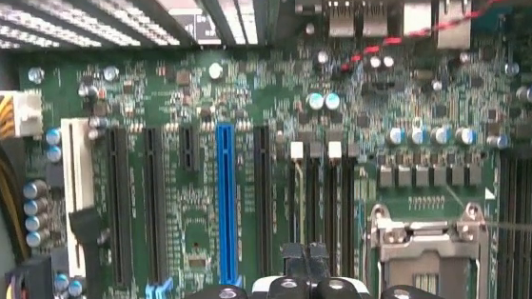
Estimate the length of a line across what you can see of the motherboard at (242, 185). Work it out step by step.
True span ≈ 27.5 cm
Edge pixels: (25, 204), (499, 164)
Apparent span = √((499 − 25)² + (204 − 164)²) = 476 px
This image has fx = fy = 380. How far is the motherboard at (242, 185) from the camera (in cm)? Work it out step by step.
Distance = focal length × true span / apparent span = 380 × 27.5 / 476 = 22.0 cm
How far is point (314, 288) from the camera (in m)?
0.113
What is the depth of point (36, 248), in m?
0.216
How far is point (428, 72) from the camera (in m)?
0.214
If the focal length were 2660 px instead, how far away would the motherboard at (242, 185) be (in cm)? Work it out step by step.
Distance = focal length × true span / apparent span = 2660 × 27.5 / 476 = 153.7 cm
